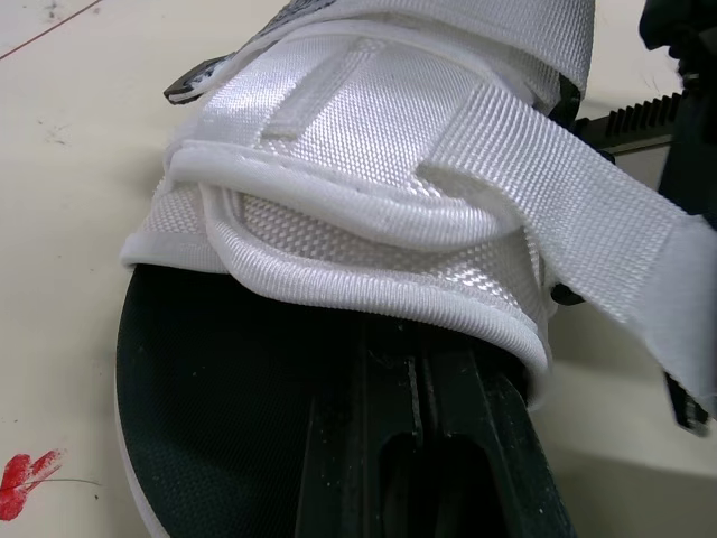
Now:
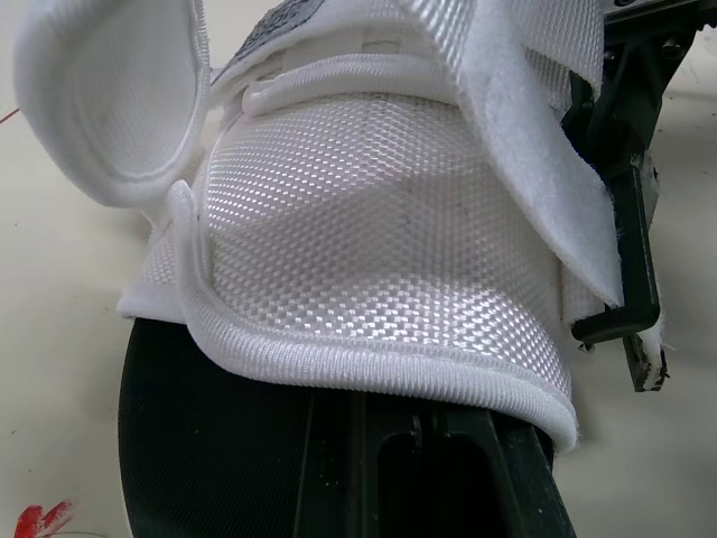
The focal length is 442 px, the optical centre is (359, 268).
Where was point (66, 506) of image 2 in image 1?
[55, 455]
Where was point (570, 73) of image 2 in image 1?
[561, 77]
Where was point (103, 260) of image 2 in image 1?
[95, 224]
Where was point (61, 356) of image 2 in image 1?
[50, 314]
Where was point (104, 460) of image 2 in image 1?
[94, 413]
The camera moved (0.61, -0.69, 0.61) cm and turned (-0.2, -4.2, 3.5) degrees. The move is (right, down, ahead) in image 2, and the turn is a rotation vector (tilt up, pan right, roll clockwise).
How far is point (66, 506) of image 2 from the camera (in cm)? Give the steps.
In image 1: (55, 455)
Lens distortion: small
Corrected for the turn = (55, 455) rotated by (0.2, 4.2, -3.5) degrees = (112, 461)
Disparity in x = 112 - 66 = 46 px
Pixels from centre = 112 - 359 = -247 px
Depth = (focal length · move right - pixels from centre · move ahead) / disparity = (442 · 0.61 - (-247) · 0.61) / 46 = (269.62 - (-150.67)) / 46 = 420.29 / 46 = 9.1 cm
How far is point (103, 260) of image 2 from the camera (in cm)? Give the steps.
In image 1: (95, 224)
Lens distortion: small
Corrected for the turn = (95, 224) rotated by (0.2, 4.2, -3.5) degrees = (135, 239)
Disparity in x = 135 - 103 = 32 px
Pixels from centre = 135 - 359 = -224 px
Depth = (focal length · move right - pixels from centre · move ahead) / disparity = (442 · 0.61 - (-224) · 0.61) / 32 = (269.62 - (-136.64)) / 32 = 406.26 / 32 = 12.7 cm
